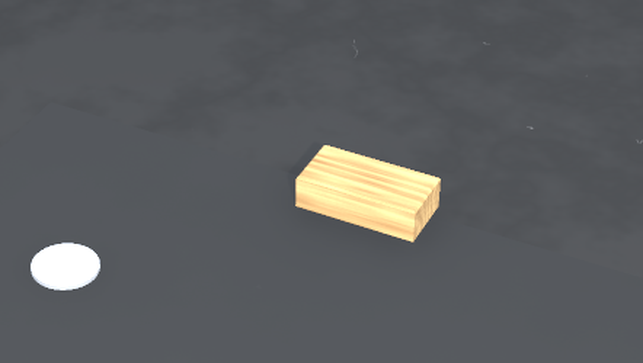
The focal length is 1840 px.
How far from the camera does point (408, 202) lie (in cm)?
67.9

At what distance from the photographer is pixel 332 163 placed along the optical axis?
69.8cm

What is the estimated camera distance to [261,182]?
71.1 centimetres

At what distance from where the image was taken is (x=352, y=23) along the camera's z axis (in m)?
0.81

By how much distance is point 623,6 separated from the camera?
2.714 ft

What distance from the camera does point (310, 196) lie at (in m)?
0.69

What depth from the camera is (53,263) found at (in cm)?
66.4
